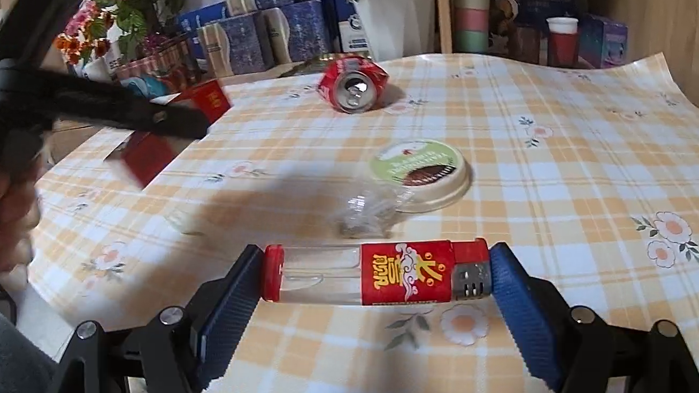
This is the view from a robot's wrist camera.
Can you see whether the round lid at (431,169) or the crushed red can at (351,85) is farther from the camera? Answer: It's the crushed red can.
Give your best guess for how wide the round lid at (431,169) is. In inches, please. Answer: That'd be about 2.5 in.
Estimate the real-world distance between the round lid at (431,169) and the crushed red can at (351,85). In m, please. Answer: 0.190 m
